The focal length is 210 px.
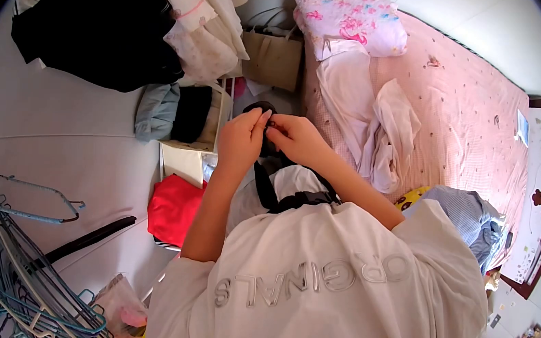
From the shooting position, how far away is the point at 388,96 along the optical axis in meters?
0.633

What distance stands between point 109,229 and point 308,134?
0.813m

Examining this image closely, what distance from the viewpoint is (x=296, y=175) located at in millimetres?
413

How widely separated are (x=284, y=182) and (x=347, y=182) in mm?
146

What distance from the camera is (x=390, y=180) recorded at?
0.589m

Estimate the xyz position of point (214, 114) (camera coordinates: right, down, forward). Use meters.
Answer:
(-0.243, -0.237, 0.870)

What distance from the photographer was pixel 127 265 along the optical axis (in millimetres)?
657

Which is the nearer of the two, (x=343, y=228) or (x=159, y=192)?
(x=343, y=228)

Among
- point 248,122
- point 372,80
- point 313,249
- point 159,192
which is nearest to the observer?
point 313,249

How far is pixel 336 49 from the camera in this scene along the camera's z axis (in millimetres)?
605

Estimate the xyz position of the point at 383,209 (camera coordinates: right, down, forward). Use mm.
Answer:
(179, 62, 293)

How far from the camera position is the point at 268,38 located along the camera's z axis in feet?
3.053

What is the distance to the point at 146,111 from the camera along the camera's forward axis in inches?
29.66

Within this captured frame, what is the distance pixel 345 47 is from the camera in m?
0.604

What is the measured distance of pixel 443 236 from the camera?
18.2 cm

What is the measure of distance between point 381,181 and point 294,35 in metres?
0.851

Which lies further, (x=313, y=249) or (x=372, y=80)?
(x=372, y=80)

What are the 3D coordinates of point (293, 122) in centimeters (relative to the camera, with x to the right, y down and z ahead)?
(3.2, -6.6, 29.3)

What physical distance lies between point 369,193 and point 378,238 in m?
0.121

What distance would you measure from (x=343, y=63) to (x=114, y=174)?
101.4 centimetres

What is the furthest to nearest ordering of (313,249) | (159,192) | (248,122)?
(159,192)
(248,122)
(313,249)

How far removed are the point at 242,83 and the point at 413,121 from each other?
953mm
